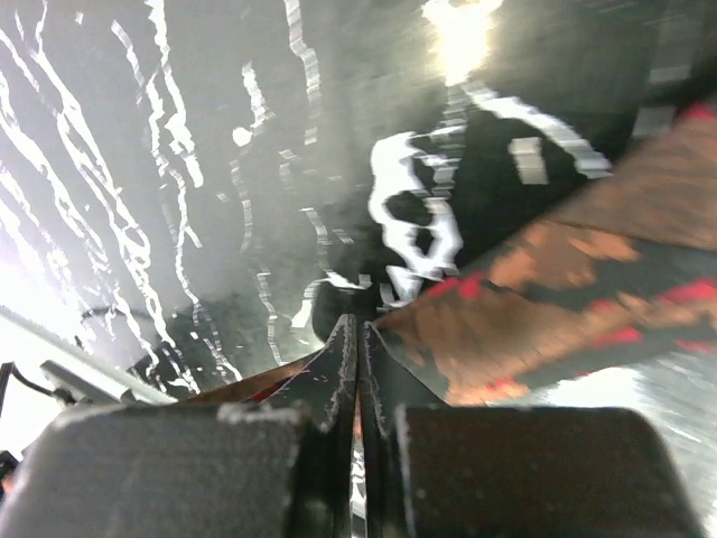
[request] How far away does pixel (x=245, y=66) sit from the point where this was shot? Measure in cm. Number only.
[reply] 12.9
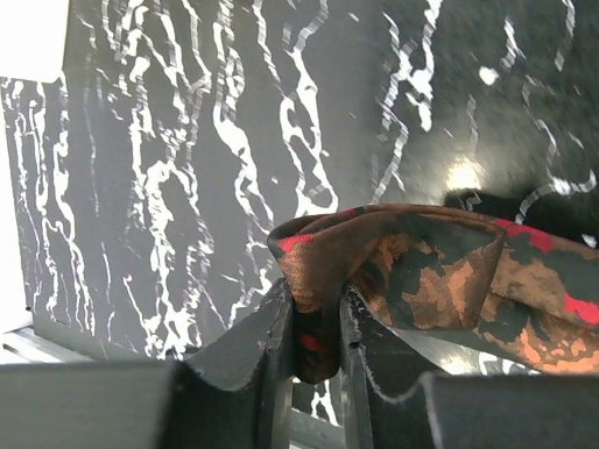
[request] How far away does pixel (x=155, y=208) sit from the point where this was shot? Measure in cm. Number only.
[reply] 34.9
